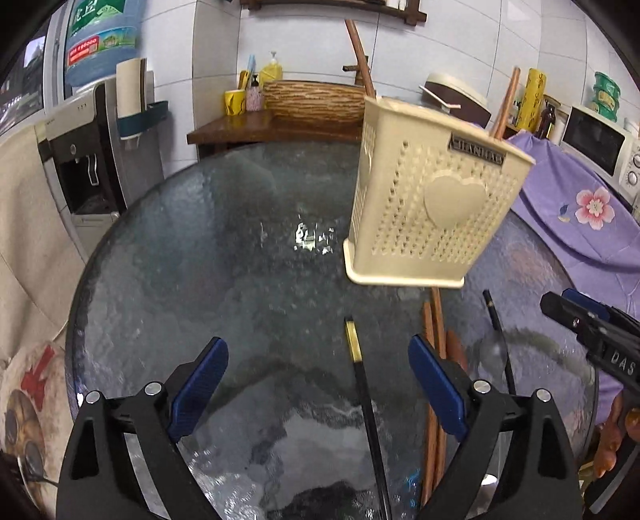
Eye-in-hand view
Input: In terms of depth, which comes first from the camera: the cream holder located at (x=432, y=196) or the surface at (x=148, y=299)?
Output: the cream holder located at (x=432, y=196)
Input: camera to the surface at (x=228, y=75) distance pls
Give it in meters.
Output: 0.720 meters
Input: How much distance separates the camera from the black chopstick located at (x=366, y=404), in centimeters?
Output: 14.9 centimeters
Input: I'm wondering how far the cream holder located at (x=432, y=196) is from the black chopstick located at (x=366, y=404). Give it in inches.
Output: 6.1 inches
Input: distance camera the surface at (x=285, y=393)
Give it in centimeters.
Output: 15.1 centimeters
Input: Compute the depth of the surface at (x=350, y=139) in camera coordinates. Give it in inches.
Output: 24.1 inches
